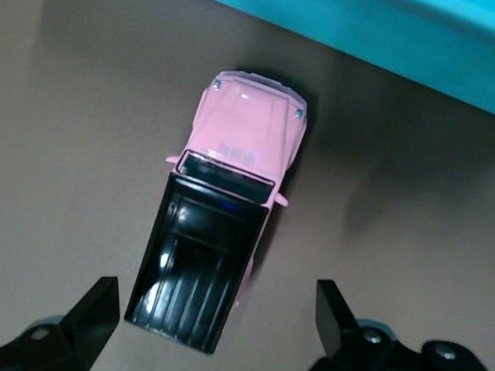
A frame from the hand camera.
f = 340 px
Work out how much the end effector should move sideways and vertically to point at the pink jeep toy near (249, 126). Answer in inches. A rough figure will do. Number only. Use signs: + is left and down. (-1, -3)
